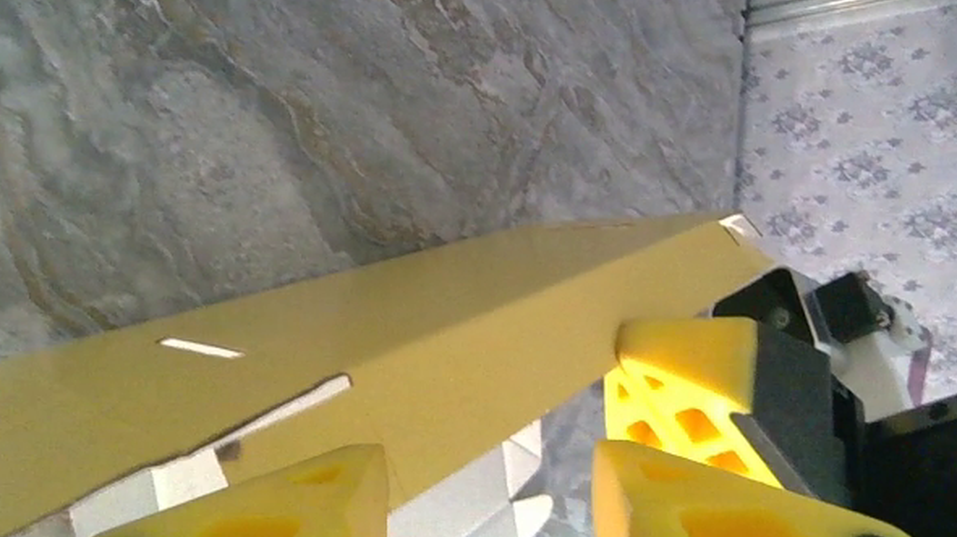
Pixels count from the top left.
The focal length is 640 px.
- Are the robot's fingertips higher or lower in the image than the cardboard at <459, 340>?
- Lower
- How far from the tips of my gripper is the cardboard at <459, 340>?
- About 6.0 cm
